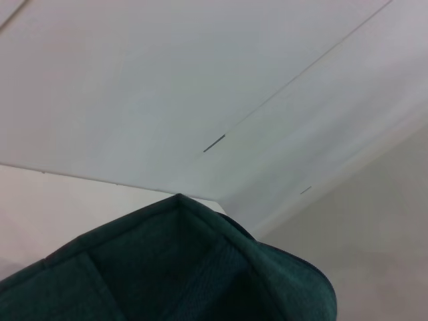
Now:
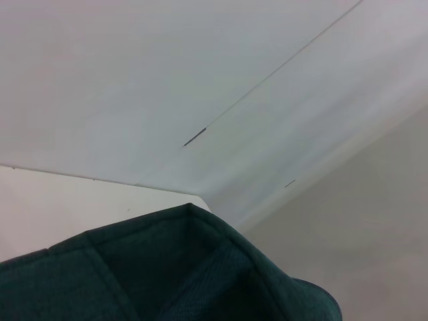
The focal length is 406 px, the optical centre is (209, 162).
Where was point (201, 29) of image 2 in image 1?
[223, 39]
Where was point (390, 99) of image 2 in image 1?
[408, 106]
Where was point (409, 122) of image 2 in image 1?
[427, 129]
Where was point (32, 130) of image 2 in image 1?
[61, 136]
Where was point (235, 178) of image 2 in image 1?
[252, 184]
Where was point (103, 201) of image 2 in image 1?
[125, 205]
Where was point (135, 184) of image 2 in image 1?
[155, 189]
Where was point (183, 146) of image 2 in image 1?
[202, 152]
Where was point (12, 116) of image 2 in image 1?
[43, 123]
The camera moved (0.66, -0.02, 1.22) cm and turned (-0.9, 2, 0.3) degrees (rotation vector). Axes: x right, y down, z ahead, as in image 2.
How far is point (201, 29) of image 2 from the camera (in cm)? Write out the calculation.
Same point in image 1: (223, 39)
Lens distortion: small
With the camera's turn undone = (223, 39) rotated by (0.9, -2, -0.3) degrees = (208, 32)
Shift in x = 208 - 201 = 7 px, too small to triangulate
Depth by eye ~ 40.3 cm
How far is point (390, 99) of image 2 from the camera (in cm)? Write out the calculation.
Same point in image 1: (408, 106)
Lens distortion: small
With the camera's turn undone = (408, 106) rotated by (0.9, -2, -0.3) degrees = (391, 99)
Shift in x = 391 - 390 = 1 px, too small to triangulate
Depth by eye ~ 109.5 cm
